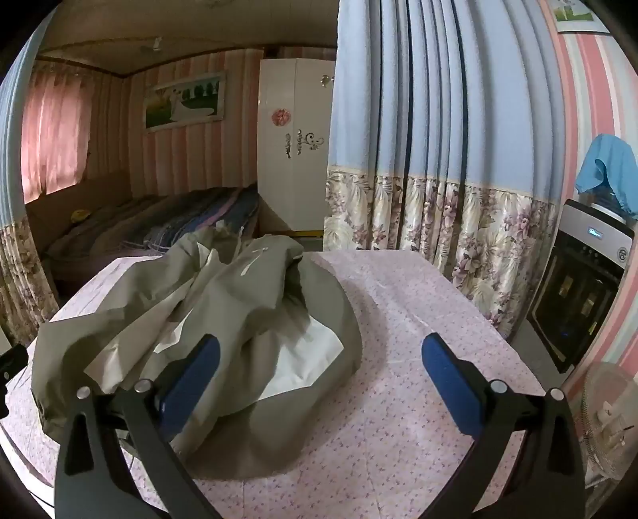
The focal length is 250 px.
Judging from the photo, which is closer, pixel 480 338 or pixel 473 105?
pixel 480 338

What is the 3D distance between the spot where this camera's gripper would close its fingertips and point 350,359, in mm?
171

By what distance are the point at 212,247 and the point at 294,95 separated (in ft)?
8.092

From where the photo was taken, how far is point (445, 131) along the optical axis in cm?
59.6

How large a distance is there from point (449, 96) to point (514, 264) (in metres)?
0.582

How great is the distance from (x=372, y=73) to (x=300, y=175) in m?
2.176

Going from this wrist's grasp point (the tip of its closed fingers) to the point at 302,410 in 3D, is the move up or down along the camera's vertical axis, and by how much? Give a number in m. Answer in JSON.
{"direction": "down", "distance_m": 0.110}

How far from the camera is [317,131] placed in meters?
2.434

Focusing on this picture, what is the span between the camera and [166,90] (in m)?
2.302

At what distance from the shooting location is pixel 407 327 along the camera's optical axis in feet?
1.313

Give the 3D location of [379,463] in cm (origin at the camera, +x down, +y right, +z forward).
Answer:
(21.6, 6.4, 19.2)

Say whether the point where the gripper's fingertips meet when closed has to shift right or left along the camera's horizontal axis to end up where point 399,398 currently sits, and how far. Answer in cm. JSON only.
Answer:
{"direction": "right", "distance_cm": 10.3}

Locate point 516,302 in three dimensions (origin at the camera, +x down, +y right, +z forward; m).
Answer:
(0.166, 0.822, 0.773)

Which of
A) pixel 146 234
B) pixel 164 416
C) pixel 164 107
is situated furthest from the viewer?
pixel 164 107

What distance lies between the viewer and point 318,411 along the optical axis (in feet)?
0.860

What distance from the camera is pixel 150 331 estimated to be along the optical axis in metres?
0.279

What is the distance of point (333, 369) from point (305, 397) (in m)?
0.048

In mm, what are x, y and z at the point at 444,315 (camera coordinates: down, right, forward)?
(105, 247, 435)

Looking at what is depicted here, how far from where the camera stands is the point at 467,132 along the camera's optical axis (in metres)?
0.591

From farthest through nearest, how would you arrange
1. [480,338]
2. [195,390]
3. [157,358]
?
[480,338] → [157,358] → [195,390]

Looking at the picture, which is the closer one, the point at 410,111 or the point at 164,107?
the point at 410,111

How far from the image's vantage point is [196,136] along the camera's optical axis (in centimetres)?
271.9

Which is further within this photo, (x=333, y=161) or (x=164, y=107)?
(x=164, y=107)

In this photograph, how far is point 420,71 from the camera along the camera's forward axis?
51.2cm

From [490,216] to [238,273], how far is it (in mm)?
818

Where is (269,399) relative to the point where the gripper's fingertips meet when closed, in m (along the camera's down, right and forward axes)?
(0.105, -0.053, 0.094)

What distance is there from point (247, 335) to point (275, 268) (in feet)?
0.488
